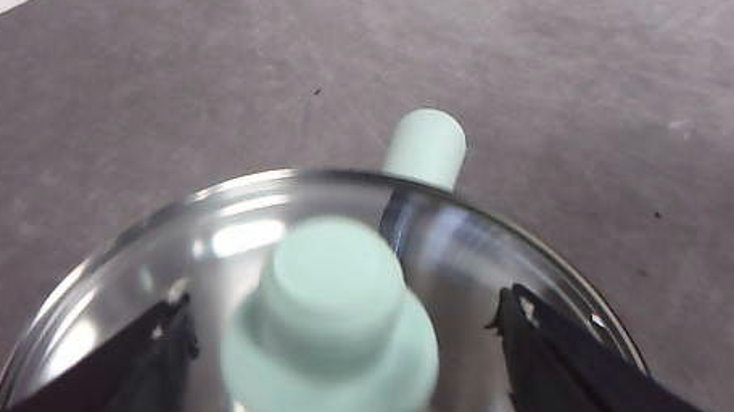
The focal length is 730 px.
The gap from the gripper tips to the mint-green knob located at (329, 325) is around 0.026 m.
